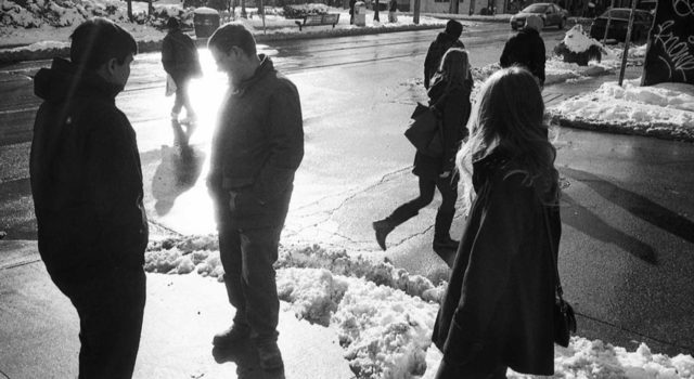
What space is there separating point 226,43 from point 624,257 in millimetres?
4064

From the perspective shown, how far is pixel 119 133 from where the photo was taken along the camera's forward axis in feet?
7.82

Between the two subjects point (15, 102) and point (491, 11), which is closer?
point (15, 102)

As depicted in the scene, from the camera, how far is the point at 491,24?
38.3 meters

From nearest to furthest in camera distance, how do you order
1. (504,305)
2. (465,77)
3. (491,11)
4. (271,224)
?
(504,305)
(271,224)
(465,77)
(491,11)

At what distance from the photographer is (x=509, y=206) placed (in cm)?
211

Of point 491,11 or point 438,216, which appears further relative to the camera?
point 491,11

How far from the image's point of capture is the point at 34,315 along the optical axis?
4062 millimetres

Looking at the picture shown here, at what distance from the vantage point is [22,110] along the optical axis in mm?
10641

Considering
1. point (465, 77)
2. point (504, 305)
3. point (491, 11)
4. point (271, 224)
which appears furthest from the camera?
point (491, 11)

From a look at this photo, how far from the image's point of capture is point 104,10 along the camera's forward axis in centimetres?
2670

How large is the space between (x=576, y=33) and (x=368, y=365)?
1688 centimetres

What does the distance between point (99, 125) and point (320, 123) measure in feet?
25.8

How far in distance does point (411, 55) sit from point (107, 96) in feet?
60.3

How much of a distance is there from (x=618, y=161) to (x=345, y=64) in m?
10.7

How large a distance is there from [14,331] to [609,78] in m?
15.6

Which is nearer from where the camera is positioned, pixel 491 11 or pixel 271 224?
pixel 271 224

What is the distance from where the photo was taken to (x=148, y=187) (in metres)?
6.94

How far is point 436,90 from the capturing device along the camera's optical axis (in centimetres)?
495

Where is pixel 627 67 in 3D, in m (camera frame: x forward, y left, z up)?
(17.72, -8.88, 3.87)

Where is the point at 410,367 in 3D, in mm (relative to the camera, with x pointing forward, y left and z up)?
(3398, -386, -1084)

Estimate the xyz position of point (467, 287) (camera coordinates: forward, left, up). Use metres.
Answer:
(2.18, -0.47, -0.38)

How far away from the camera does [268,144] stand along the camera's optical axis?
3.26m
